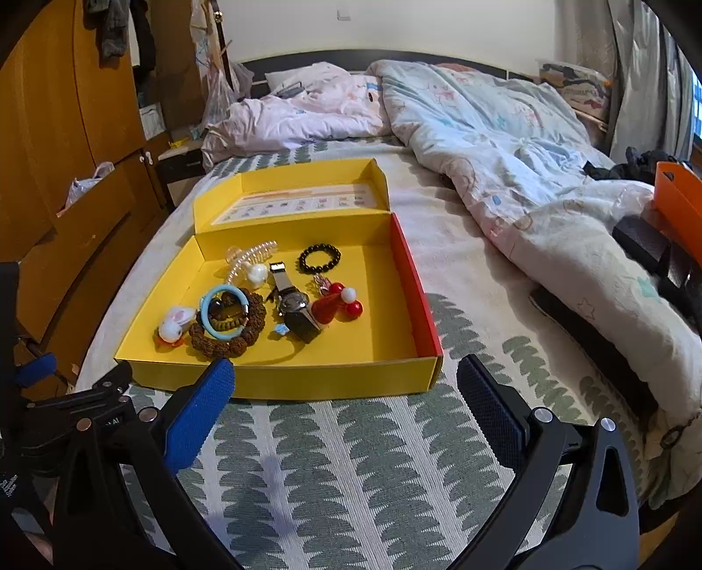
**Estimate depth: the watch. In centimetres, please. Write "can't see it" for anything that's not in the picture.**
Close to 30.3cm.

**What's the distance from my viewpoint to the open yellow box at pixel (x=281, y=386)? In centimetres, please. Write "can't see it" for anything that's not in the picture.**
Roughly 21.3cm.

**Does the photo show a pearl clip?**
yes

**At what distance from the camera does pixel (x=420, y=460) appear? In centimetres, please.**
Somewhere near 18.5cm.

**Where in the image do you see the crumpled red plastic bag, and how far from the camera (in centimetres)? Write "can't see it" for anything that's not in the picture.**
can't see it

